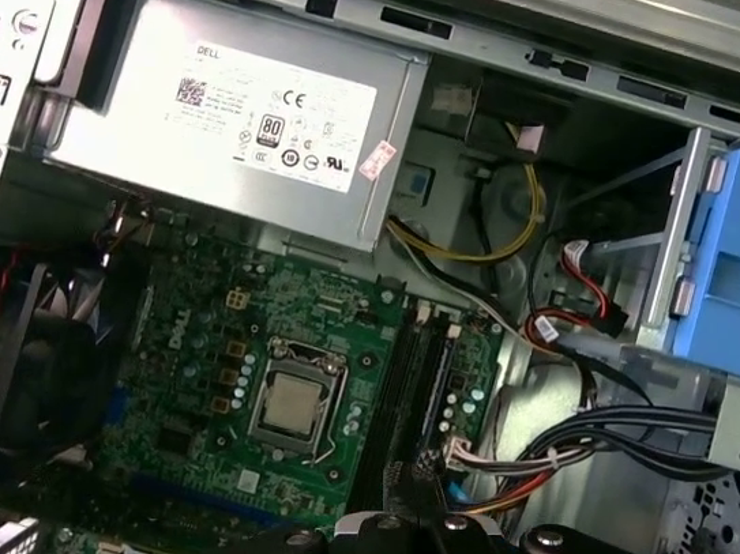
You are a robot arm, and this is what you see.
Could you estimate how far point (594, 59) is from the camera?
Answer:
19.7 cm
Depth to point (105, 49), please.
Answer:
20.7 cm
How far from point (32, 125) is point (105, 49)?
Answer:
4.0 cm
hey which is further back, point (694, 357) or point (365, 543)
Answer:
point (694, 357)
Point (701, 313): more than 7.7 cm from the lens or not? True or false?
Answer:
true
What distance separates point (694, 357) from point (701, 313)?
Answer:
1.6 cm
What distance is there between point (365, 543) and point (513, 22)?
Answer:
17.8 cm
